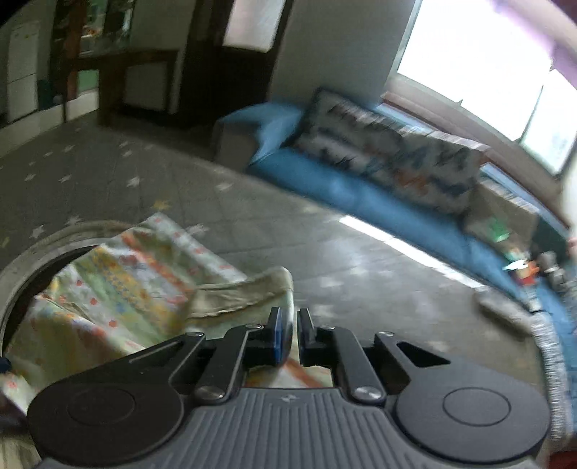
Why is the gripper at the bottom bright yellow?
The gripper isn't yellow; it's black.
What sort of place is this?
An indoor room with a seating area
How far away from the viewer does point (504, 137) sit? Round it.
around 1.7 m
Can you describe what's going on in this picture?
A black two-fingered gripper reaches over a crumpled, pale cloth with a colourful pattern, and part of the cloth is bunched up at its fingertips. Behind it is a blurry room with a long seat, patterned cushions and a bright window.
Looking at this photo, what's the depth of point (380, 57)? Round it.
around 1.4 m
